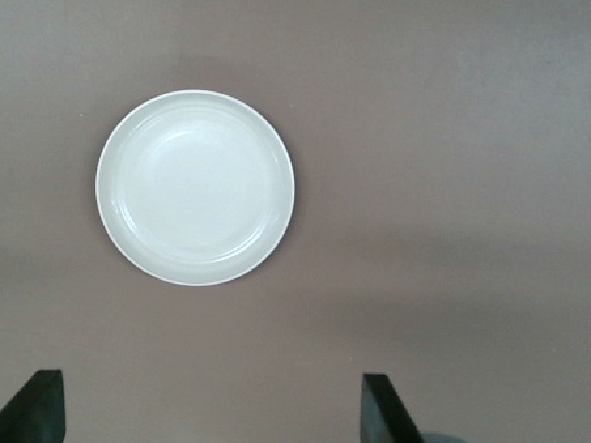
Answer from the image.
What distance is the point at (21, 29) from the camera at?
approx. 475 mm
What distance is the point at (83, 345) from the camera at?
approx. 547 mm
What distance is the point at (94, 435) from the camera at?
approx. 570 mm
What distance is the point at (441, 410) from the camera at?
approx. 598 mm
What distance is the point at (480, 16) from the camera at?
approx. 517 mm
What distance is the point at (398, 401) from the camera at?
approx. 134 mm
